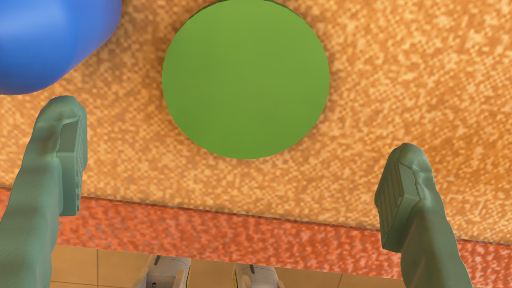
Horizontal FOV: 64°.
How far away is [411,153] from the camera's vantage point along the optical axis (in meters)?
0.166

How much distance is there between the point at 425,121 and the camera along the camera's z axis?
0.268m

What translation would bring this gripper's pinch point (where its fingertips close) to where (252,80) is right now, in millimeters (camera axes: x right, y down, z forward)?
(5, -41, 62)

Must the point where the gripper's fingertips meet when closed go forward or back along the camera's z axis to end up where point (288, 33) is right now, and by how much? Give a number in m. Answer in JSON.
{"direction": "forward", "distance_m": 0.050}

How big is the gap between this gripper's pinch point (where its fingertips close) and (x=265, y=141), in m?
0.081

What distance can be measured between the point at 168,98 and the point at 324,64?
9.3cm

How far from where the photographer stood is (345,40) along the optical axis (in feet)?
0.793

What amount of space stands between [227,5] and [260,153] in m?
0.092

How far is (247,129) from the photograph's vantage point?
0.828ft

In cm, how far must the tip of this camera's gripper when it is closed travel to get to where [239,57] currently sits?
7.6

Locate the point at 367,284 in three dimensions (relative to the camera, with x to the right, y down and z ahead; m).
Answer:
(0.381, 0.480, 1.398)

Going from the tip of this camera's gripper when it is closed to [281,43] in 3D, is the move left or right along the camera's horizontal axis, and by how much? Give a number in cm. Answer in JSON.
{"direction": "right", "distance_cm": 2.1}

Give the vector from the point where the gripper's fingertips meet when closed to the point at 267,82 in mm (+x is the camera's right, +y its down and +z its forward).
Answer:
(13, -40, 63)

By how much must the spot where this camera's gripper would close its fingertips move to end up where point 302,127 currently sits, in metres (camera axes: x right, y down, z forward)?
(0.036, -0.014, 0.077)

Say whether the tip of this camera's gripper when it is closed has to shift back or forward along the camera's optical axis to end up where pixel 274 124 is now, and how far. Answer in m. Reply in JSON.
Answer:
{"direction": "forward", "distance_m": 0.075}

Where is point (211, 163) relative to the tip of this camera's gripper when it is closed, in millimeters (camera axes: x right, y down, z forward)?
(-23, 9, 99)

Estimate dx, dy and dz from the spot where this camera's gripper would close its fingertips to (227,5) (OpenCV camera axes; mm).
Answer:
(-8, -78, 42)

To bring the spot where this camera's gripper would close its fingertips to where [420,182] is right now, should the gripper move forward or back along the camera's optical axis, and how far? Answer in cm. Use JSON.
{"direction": "back", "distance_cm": 2.0}

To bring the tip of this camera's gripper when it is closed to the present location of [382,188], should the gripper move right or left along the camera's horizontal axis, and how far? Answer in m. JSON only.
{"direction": "right", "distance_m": 0.061}
